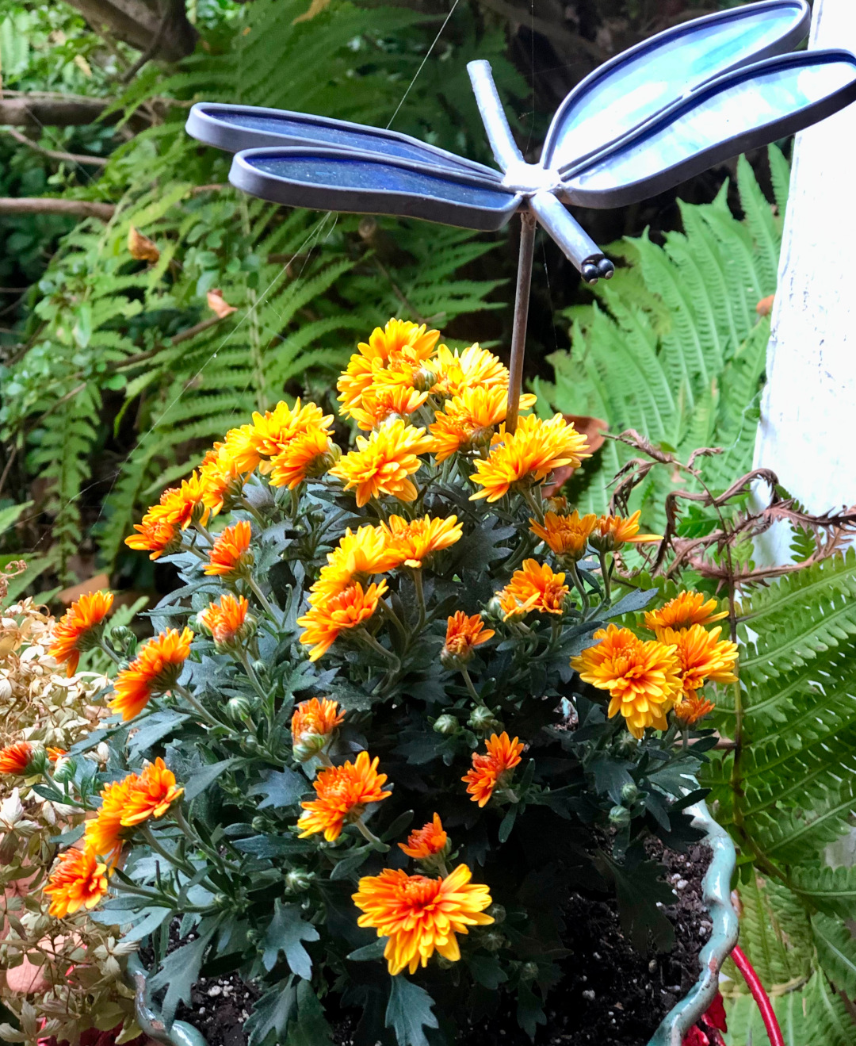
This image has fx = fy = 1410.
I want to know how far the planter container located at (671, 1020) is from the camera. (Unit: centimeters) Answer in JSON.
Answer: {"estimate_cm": 70.0}
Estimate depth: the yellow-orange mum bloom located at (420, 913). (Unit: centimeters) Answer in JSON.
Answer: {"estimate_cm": 58.7}
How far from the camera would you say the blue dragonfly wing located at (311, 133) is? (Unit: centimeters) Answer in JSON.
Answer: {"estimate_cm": 65.9}
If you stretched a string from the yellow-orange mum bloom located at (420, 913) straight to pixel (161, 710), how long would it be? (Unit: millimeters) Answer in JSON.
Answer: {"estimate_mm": 184}
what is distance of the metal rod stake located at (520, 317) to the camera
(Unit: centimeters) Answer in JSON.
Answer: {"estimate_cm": 69.6}
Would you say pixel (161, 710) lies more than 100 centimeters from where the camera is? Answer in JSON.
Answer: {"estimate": false}
